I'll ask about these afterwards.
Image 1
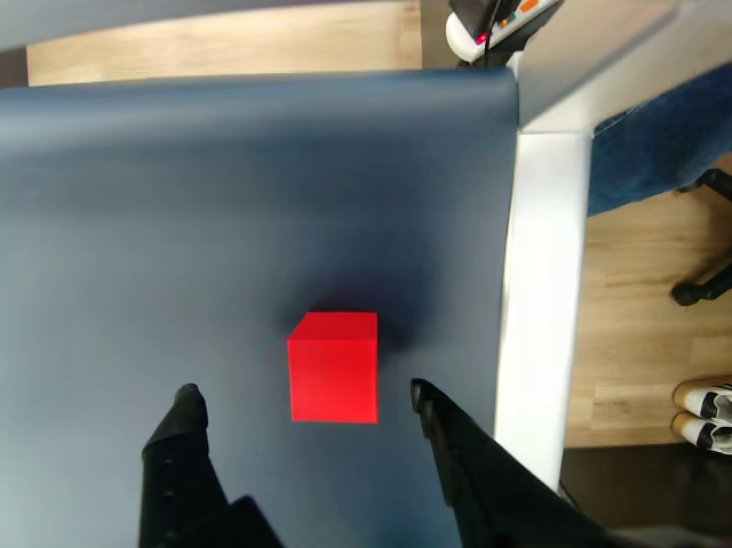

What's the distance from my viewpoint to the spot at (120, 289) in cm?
14.5
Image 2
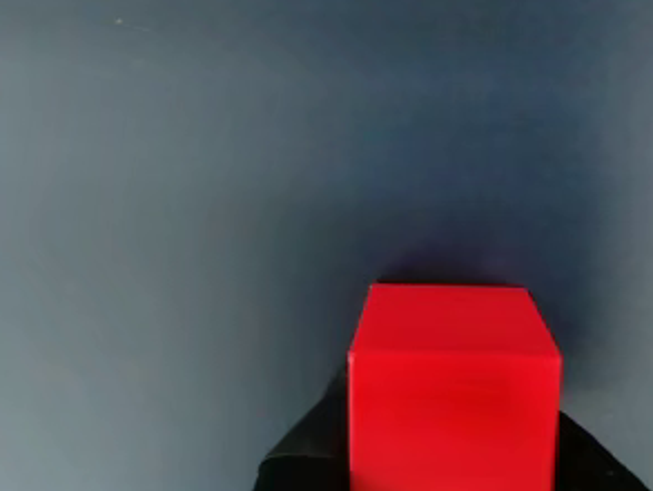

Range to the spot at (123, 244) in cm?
14.8
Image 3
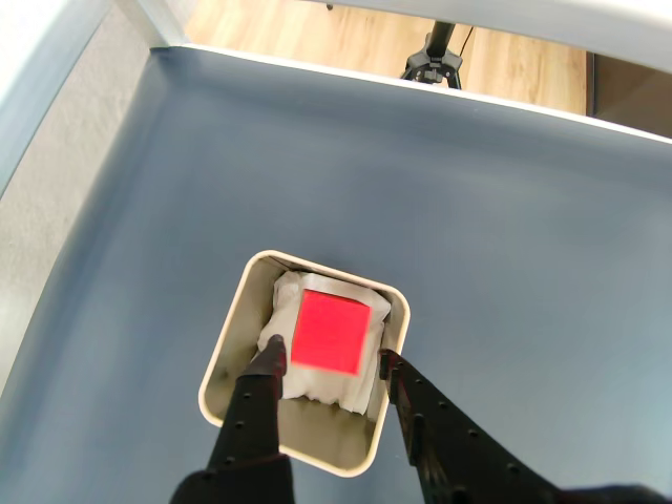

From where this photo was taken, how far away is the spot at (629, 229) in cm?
20.0
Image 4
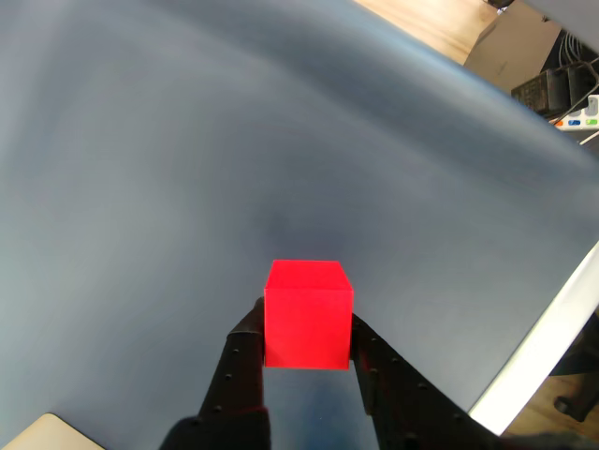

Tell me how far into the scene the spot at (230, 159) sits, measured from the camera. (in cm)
18.7
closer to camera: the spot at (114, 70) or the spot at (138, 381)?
spot at (114, 70)
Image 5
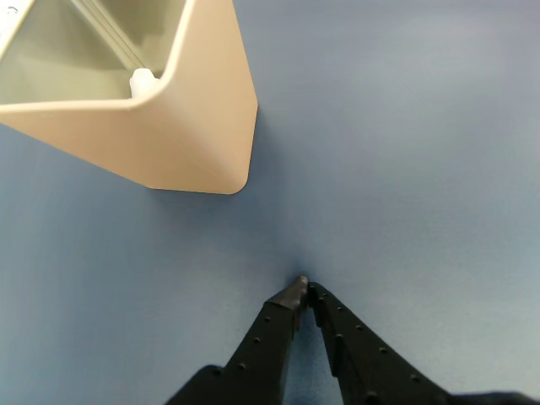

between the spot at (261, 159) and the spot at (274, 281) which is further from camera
spot at (261, 159)
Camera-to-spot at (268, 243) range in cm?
15.7
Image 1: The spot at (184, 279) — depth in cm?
14.3
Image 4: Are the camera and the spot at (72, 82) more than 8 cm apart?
yes
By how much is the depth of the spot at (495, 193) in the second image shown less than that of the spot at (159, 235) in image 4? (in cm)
6.6
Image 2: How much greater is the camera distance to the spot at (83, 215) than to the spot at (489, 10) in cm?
2.8
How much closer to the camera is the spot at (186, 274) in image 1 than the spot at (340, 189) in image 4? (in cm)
4.3
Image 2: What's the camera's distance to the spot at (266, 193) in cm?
13.9
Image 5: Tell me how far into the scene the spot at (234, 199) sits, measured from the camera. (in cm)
17.1
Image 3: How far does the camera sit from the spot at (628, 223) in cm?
20.1
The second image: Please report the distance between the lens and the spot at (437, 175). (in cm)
13.1
